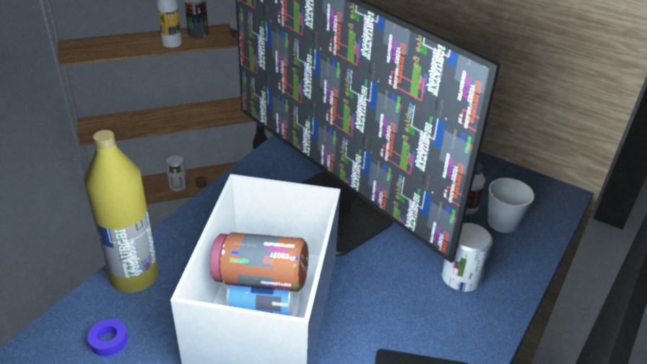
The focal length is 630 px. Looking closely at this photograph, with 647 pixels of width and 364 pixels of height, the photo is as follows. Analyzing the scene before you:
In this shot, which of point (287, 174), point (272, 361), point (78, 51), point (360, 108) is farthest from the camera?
point (78, 51)

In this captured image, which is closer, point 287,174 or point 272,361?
point 272,361

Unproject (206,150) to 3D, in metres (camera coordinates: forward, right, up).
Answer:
(2.540, -0.468, 0.126)

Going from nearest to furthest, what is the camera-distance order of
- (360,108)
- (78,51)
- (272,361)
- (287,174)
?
1. (272,361)
2. (360,108)
3. (287,174)
4. (78,51)

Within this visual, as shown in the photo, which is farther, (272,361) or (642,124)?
(642,124)

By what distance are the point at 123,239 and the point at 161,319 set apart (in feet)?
0.510

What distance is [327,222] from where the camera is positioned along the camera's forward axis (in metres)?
1.164

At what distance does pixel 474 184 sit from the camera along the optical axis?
1288mm

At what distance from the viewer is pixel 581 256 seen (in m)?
2.144

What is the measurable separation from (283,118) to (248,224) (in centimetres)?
24.7

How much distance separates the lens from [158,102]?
2.805 meters

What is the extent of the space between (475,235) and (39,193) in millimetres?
1752

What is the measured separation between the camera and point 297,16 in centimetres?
113.9

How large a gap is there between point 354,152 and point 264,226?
0.221 metres

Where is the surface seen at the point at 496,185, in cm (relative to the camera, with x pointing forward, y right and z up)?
(130.1, 35.5, -0.8)

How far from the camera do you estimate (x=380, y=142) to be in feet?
3.610

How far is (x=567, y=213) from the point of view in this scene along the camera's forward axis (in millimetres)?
1349

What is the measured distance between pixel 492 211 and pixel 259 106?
53.4 centimetres

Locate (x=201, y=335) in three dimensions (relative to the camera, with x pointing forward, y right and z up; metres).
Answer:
(0.947, -0.183, -0.229)

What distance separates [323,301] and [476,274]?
0.920ft

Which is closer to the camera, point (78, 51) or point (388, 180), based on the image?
point (388, 180)

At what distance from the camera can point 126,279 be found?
1.115m

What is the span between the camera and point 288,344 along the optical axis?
0.923 meters
